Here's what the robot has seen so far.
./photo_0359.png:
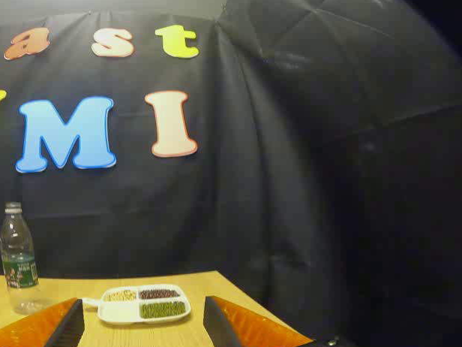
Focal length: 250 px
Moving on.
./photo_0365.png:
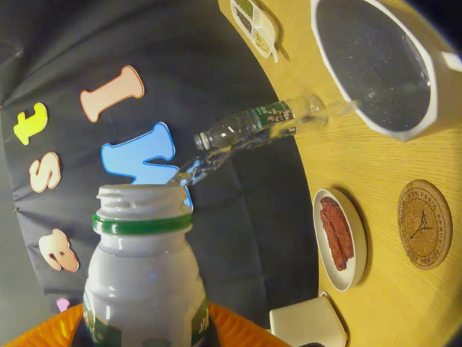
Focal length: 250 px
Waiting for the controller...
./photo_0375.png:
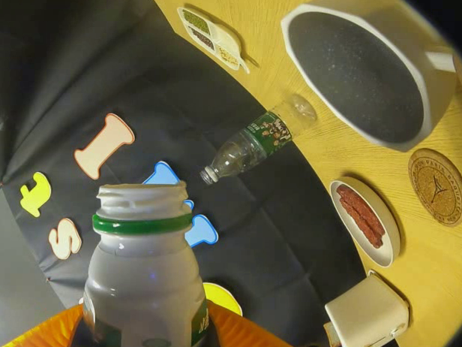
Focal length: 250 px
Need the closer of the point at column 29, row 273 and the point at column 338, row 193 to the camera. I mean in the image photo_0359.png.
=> point at column 29, row 273
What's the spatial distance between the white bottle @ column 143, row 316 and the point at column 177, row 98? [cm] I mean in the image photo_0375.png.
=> 78.4
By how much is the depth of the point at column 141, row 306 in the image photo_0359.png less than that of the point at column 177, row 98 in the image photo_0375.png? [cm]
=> 46.0
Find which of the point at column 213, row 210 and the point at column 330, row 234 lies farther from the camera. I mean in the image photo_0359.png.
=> point at column 213, row 210
